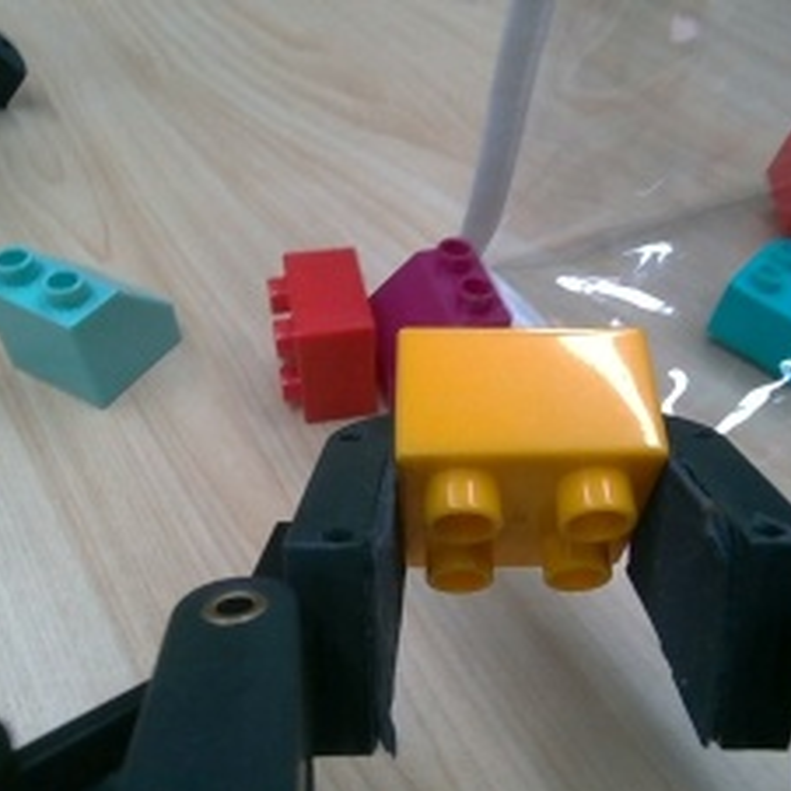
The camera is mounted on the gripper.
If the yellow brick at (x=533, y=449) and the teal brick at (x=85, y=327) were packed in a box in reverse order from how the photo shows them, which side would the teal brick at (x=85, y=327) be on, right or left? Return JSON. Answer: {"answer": "right"}
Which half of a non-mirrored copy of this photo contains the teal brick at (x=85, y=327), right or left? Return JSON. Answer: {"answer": "left"}
